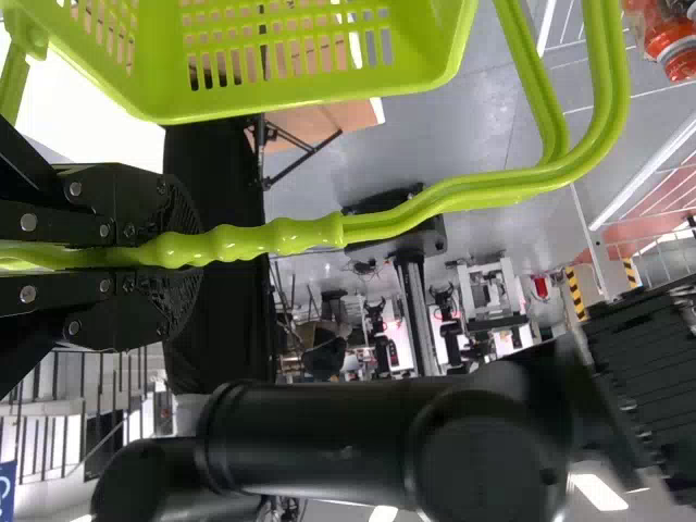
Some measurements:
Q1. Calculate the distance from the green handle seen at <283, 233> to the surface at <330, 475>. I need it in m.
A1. It's about 0.158 m.

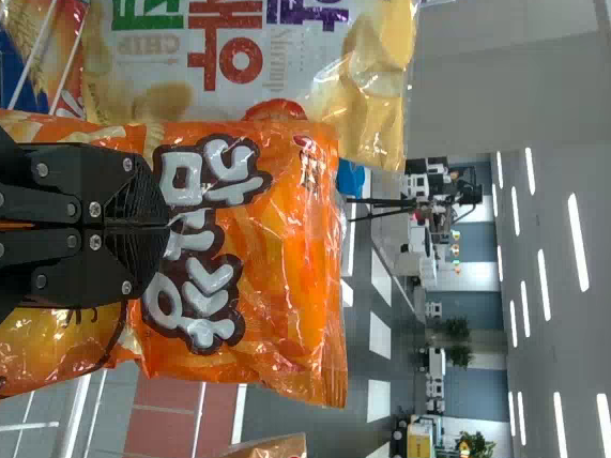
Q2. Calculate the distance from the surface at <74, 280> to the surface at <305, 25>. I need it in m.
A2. It's about 0.211 m.

